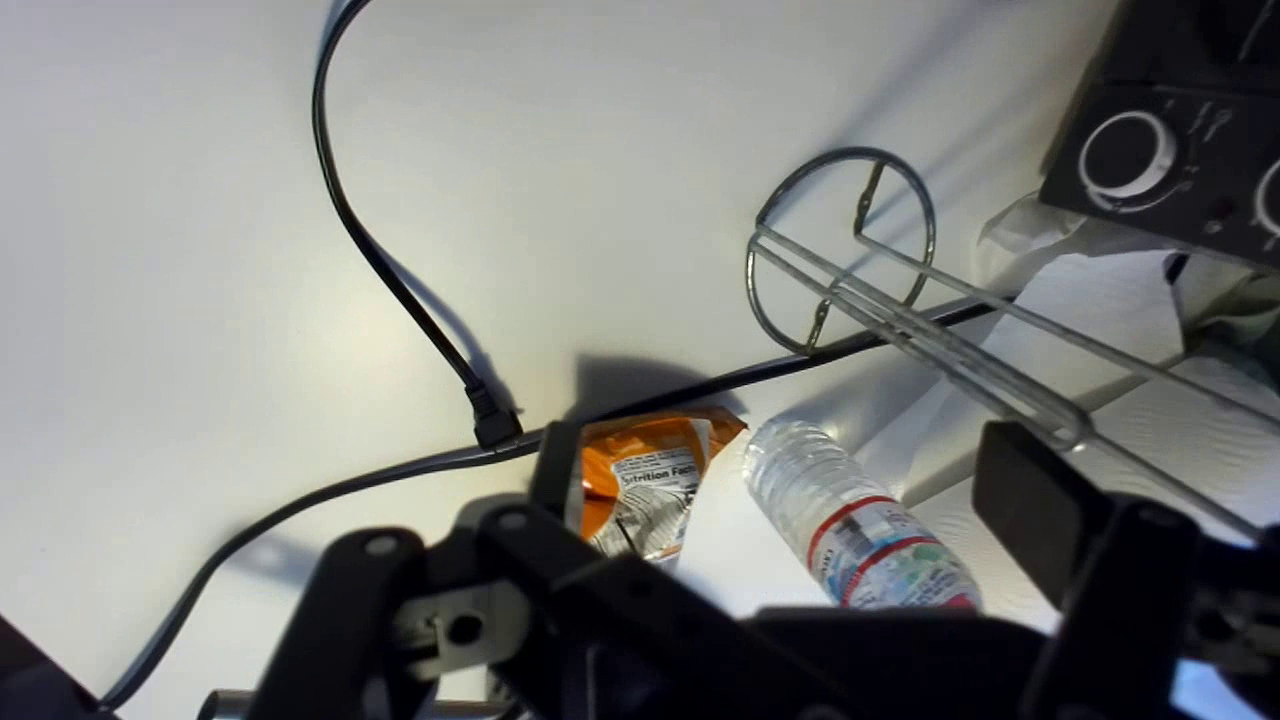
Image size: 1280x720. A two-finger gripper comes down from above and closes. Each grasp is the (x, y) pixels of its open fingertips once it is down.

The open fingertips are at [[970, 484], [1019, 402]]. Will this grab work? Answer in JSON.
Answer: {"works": false, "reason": "finger_hits_object"}

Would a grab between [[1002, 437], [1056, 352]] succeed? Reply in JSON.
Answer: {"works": true}

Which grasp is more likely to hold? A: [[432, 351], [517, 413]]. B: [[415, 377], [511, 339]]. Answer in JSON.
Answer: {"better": "B", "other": "finger_hits_object"}

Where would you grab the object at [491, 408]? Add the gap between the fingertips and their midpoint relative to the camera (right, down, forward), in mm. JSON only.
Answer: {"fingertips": [[446, 391], [509, 371]], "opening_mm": 35, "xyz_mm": [-90, 10, 394]}

